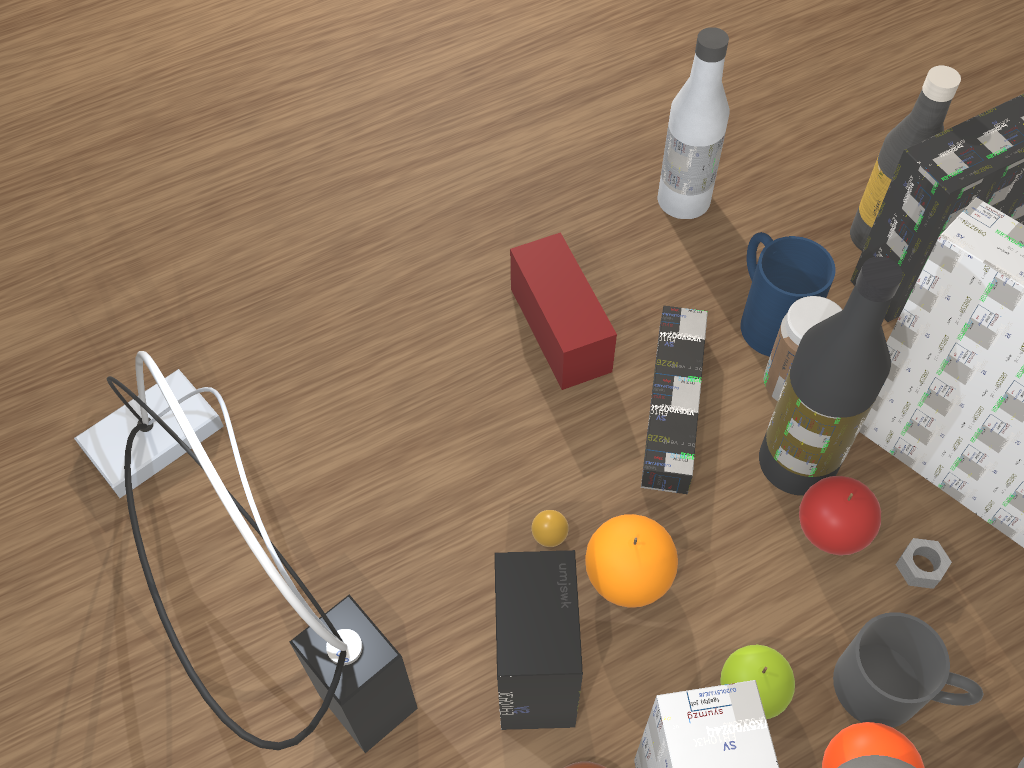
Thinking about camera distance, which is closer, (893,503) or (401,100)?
(893,503)

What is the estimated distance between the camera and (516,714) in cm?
90.8

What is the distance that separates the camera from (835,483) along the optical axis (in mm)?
999

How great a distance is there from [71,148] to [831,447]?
930 millimetres

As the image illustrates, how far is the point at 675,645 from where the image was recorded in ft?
3.236

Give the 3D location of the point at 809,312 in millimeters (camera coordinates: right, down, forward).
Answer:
(277, -67, 1032)

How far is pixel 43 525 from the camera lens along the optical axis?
1055 millimetres

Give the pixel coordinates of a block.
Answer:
(562, 311)

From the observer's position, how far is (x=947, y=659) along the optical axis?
89.8 cm

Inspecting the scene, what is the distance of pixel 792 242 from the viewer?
1095mm

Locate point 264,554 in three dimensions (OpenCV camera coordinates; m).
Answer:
(-0.152, 0.104, 0.679)

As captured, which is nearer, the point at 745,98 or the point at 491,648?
the point at 491,648

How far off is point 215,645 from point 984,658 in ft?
2.236

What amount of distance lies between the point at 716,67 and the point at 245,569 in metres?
0.656

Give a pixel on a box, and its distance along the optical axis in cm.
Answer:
(537, 639), 83.3 cm

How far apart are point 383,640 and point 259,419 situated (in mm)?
352

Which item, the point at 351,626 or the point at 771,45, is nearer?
the point at 351,626

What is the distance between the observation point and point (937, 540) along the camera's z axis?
103.6 centimetres

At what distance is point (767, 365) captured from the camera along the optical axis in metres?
1.108
